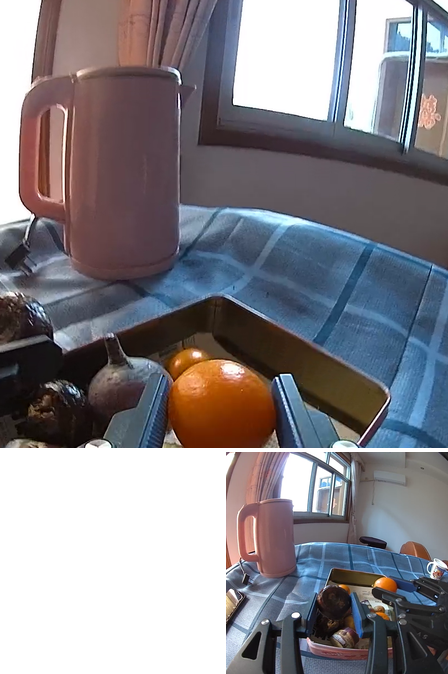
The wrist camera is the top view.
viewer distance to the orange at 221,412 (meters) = 0.090
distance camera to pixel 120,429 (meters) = 0.077
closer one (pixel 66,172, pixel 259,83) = pixel 66,172
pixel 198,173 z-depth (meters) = 1.158
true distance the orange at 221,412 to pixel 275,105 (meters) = 1.340
